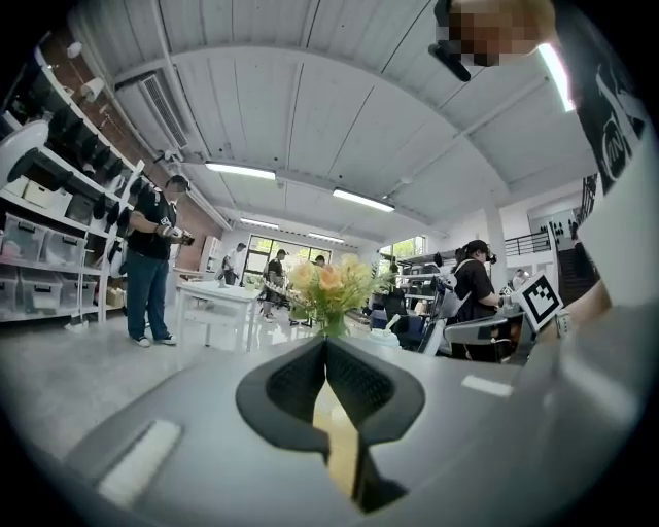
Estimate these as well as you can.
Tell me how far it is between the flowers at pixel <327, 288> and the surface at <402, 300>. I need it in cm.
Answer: I get 267.5 cm.
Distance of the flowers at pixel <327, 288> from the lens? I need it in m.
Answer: Depth: 0.212 m.
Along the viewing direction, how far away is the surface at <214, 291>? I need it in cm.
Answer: It's about 104.0 cm away.
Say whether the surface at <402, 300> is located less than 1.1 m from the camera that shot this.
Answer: No.
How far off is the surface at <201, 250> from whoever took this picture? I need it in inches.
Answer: The camera is 164.4 in from the surface at <201, 250>.
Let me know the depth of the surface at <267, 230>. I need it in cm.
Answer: 498.9 cm from the camera.
